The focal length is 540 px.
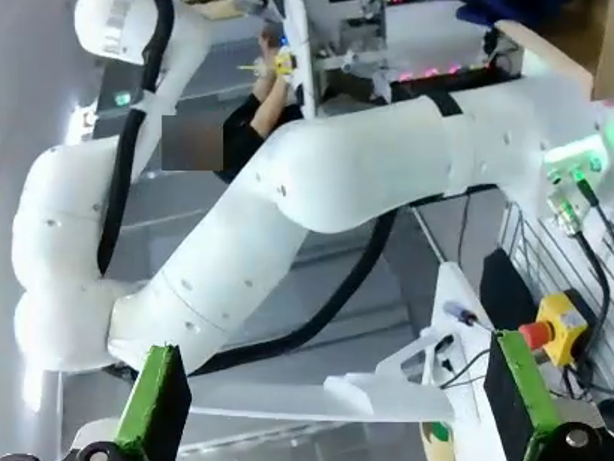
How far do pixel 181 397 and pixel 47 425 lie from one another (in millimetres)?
3197

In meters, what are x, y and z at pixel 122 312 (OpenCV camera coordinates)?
(-0.207, 0.092, 0.588)

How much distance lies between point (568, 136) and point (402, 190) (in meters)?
0.204

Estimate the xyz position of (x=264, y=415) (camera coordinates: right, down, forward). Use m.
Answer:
(-0.056, 0.244, 0.694)

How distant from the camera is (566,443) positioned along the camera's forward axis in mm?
91

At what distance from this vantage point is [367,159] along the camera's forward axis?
52.2cm

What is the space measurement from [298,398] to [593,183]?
48.3 cm

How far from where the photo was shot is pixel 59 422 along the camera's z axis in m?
2.923

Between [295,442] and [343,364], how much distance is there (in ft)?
1.984

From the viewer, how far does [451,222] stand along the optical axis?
3.052 m

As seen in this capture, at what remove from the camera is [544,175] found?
582 millimetres

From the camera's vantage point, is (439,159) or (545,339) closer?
(439,159)

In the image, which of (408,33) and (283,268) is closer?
(283,268)

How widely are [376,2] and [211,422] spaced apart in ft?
7.182

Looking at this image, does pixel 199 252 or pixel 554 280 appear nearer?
pixel 199 252

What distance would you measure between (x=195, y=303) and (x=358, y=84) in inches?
81.00

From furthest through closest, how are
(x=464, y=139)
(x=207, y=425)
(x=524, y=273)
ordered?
(x=207, y=425), (x=524, y=273), (x=464, y=139)

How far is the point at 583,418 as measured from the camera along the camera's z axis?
10.3cm

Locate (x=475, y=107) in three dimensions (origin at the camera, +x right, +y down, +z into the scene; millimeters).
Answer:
(181, -132, 559)

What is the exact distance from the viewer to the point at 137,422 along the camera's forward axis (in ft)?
0.367

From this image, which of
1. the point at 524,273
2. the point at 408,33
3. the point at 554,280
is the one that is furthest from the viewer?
the point at 408,33

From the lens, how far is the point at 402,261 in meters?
3.582

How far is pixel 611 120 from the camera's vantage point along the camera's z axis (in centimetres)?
53.5
